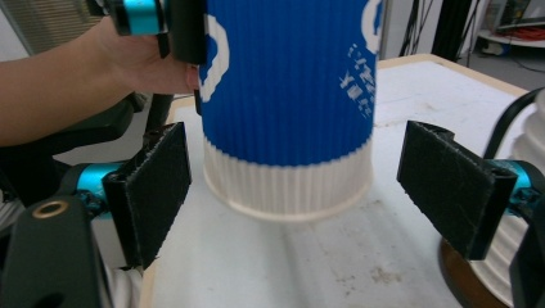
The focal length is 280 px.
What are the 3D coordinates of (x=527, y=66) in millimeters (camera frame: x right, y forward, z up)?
(1904, 2072, 652)

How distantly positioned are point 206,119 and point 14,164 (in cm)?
38.5

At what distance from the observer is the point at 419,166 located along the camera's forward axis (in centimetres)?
10.9

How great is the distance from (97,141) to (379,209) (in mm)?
335

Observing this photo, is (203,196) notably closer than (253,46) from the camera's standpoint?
No

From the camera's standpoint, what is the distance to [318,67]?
2.74 inches

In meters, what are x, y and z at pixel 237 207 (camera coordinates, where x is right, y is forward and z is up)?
(-0.012, 0.093, -0.018)

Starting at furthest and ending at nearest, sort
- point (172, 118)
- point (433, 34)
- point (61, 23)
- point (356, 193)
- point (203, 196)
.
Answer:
point (61, 23)
point (433, 34)
point (172, 118)
point (203, 196)
point (356, 193)

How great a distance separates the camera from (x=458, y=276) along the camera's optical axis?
0.631ft

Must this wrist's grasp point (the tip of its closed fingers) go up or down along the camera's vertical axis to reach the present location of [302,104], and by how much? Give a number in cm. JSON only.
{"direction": "up", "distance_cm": 1.9}

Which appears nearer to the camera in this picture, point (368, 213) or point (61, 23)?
point (368, 213)

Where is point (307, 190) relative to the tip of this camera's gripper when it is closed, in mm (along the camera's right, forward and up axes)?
(2, -28, -5)

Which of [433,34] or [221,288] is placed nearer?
[221,288]

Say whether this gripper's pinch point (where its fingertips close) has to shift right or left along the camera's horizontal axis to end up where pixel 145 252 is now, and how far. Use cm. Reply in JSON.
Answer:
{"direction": "left", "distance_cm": 4.7}

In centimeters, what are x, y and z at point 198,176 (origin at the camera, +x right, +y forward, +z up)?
(-8.7, 33.0, -2.7)

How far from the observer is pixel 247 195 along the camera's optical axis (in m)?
0.09

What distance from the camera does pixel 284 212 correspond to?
8.8cm

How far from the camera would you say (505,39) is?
221.6 cm

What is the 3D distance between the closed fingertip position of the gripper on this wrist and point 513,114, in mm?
132

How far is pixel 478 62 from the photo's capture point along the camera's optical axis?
2240 millimetres

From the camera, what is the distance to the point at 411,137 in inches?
4.46

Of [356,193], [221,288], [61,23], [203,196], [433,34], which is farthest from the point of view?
[61,23]

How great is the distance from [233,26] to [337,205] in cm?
6.1

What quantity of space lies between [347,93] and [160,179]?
2.56 inches

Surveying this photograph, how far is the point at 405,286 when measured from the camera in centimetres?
20.1

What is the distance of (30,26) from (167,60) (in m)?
2.15

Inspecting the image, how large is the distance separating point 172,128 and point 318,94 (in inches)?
2.37
